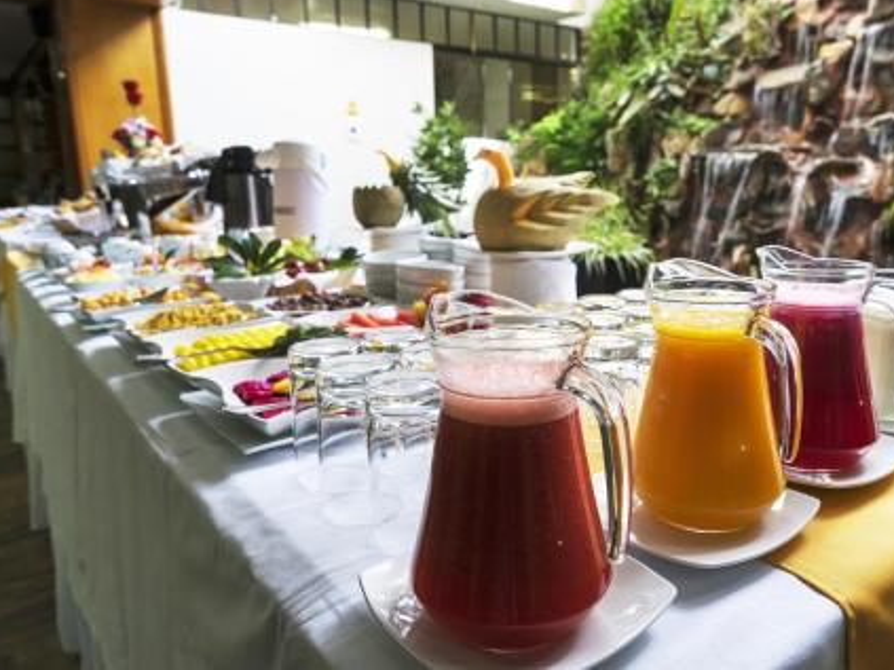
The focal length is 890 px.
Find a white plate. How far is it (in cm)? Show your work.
Pixel: (723, 542)
Opposite edges: (637, 546), (814, 514)
Size in the image = sqrt((814 - 637)^2 + (546 - 514)^2) = 180 px
Actual size ≈ 15.3 cm
Distance from the camera = focal length * actual size / size in the image = 890 * 15.3 / 180 = 75.7 cm
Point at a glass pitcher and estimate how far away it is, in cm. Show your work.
Pixel: (518, 478)
Opposite edges: (510, 301), (518, 647)
Size in the image = sqrt((518 - 510)^2 + (647 - 301)^2) = 346 px
Actual size ≈ 25.1 cm
Distance from the camera = focal length * actual size / size in the image = 890 * 25.1 / 346 = 64.6 cm
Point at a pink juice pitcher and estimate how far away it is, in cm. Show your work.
Pixel: (833, 351)
Opposite edges: (818, 258), (852, 466)
Size in the image = sqrt((852 - 818)^2 + (466 - 258)^2) = 211 px
Actual size ≈ 20.4 cm
Distance from the camera = focal length * actual size / size in the image = 890 * 20.4 / 211 = 86.0 cm
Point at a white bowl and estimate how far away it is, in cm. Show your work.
Pixel: (244, 286)
Opposite edges: (212, 288), (275, 280)
Size in the image = sqrt((275 - 212)^2 + (288 - 280)^2) = 64 px
Actual size ≈ 13.3 cm
Distance from the camera = focal length * actual size / size in the image = 890 * 13.3 / 64 = 185.0 cm
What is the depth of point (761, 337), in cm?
77.2
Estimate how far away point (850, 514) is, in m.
0.815
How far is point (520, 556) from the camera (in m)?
0.630
